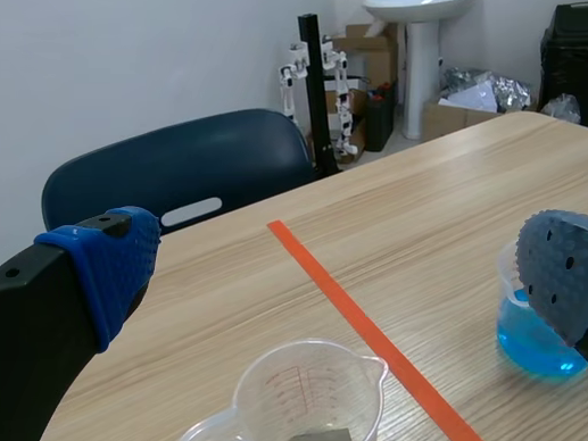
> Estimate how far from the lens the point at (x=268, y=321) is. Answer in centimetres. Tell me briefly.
Looks like 44.7 centimeters.
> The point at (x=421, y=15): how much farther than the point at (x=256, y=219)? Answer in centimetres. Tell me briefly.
Around 153.0 centimeters deeper.
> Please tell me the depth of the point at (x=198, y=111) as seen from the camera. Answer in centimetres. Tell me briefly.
149.0 centimeters, roughly.
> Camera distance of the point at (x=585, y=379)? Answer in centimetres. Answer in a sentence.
It's about 35.0 centimeters away.
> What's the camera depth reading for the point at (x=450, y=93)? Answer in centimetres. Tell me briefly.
Roughly 226.3 centimeters from the viewpoint.
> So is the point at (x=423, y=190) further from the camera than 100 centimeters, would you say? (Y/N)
N.
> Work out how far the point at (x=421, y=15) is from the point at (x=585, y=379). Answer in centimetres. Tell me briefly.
About 213.5 centimeters apart.
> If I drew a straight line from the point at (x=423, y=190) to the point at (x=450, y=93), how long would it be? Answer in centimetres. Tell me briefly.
Around 184.9 centimeters, point to point.
